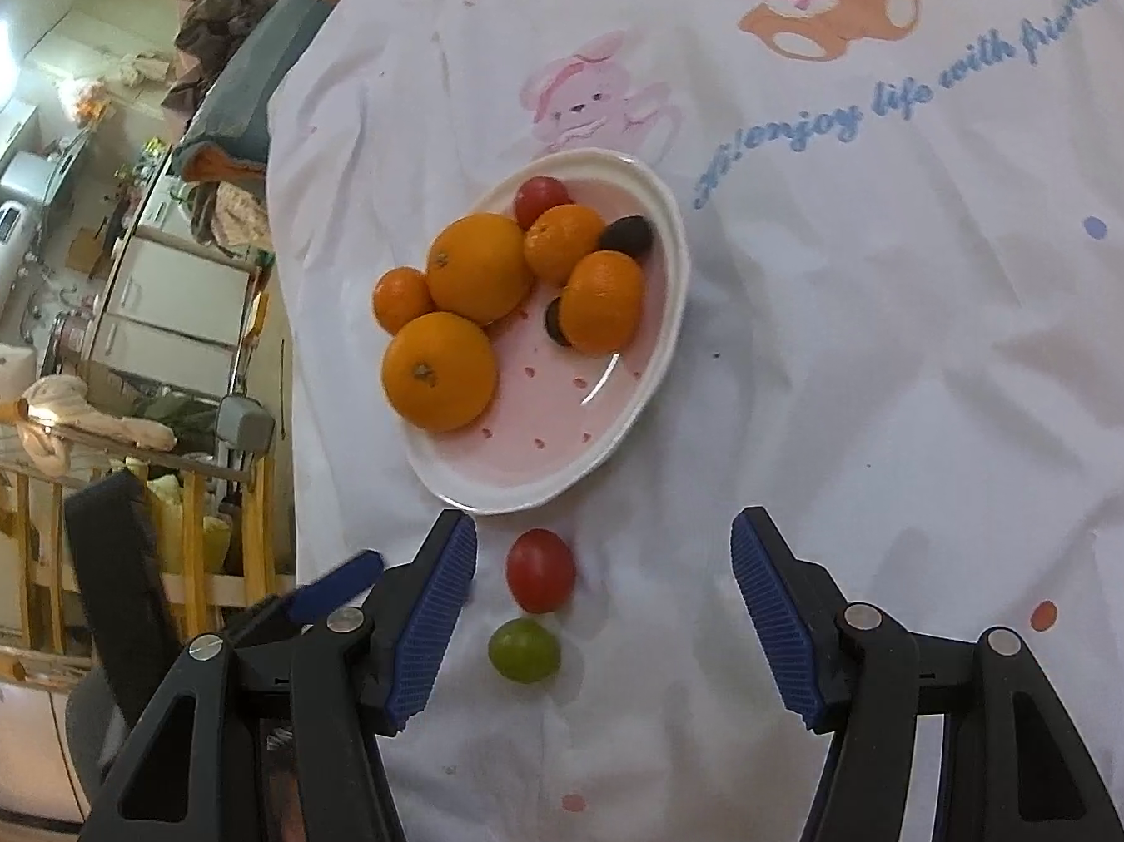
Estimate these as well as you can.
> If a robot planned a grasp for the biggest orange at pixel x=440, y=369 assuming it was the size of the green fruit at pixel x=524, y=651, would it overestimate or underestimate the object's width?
underestimate
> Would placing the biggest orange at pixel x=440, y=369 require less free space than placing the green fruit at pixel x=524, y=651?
no
